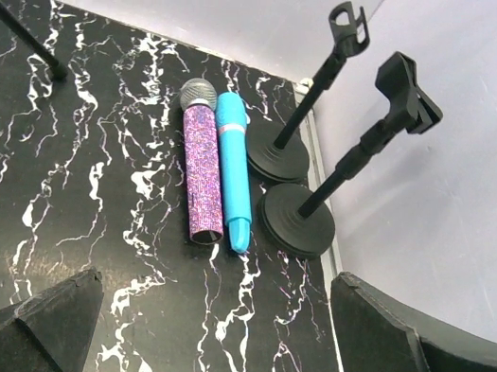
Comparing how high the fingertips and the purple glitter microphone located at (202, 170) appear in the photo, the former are lower.
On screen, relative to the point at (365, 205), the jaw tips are lower.
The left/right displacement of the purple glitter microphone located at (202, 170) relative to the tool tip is 1.0in left.
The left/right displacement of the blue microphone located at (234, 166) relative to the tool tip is 0.5in right.
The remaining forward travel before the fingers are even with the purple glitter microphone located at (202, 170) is 11.1in.
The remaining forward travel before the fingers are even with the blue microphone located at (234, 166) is 12.0in.
